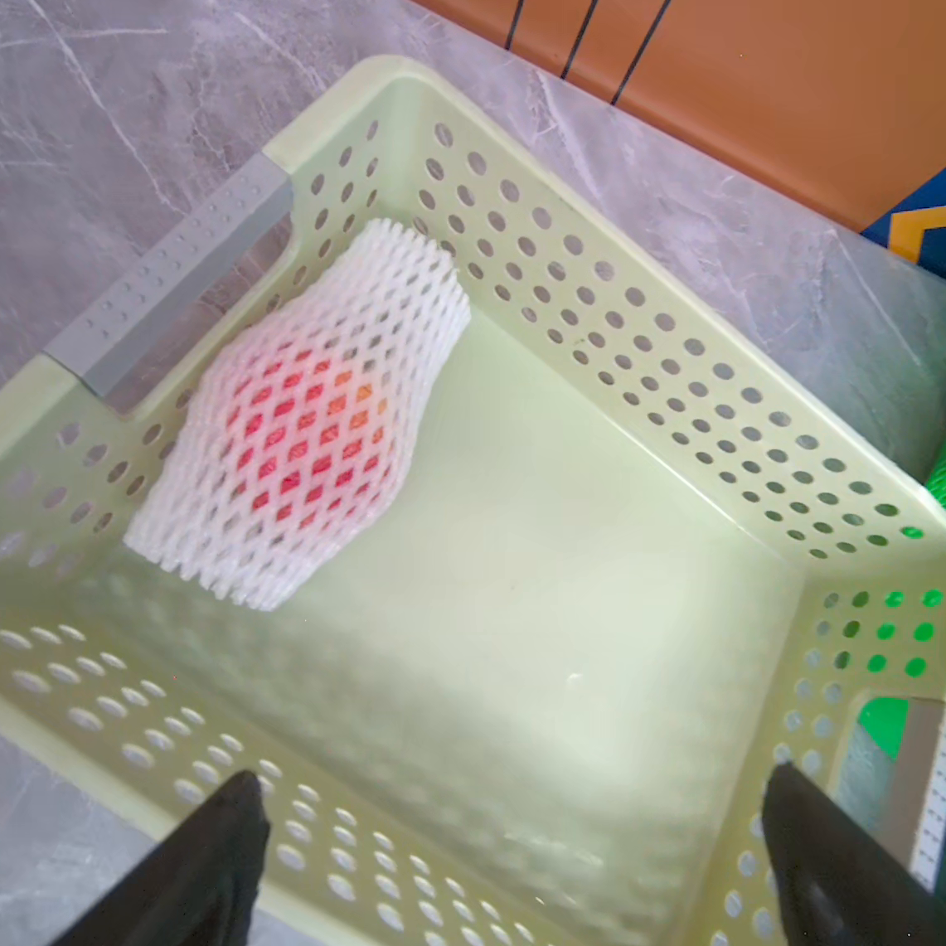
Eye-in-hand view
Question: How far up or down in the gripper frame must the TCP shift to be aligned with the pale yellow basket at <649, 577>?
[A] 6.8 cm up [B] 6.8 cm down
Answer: [B] 6.8 cm down

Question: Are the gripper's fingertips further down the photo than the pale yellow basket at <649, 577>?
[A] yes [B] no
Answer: [A] yes

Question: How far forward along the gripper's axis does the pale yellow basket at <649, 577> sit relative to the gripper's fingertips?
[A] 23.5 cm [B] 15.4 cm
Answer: [B] 15.4 cm

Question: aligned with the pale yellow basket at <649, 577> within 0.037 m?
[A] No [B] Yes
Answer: [A] No

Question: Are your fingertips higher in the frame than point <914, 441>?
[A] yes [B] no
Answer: [B] no

